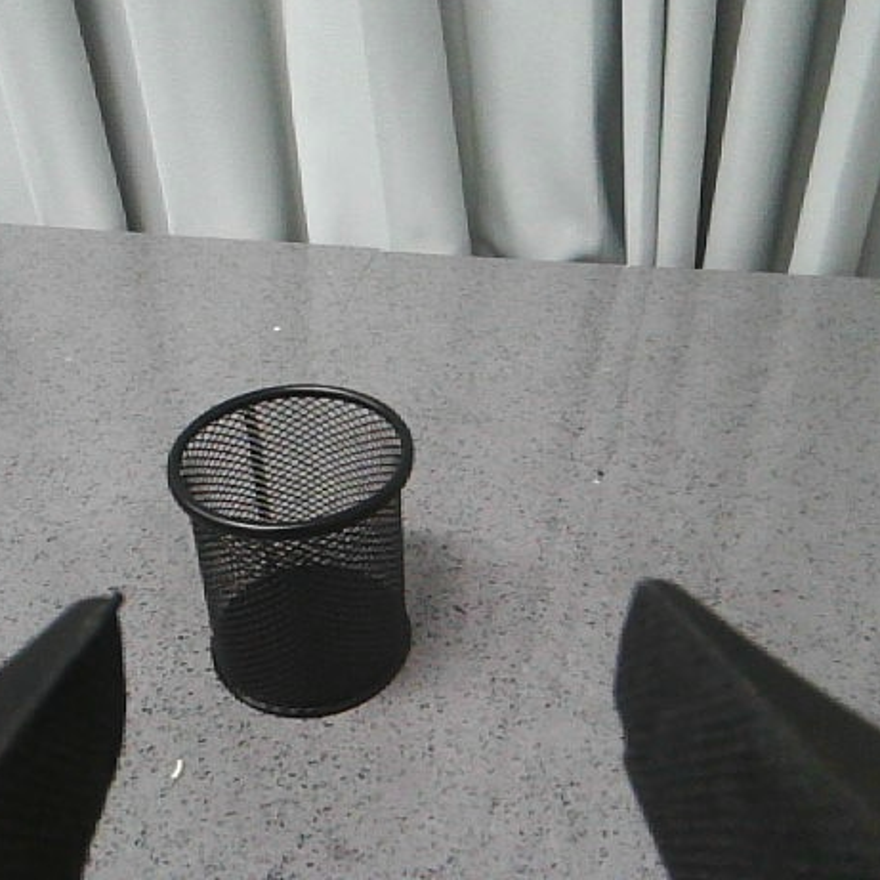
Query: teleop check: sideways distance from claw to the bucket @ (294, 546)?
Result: 2.6 centimetres left.
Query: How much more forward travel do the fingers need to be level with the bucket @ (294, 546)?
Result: 17.4 centimetres.
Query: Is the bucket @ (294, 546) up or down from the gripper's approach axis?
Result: Down.
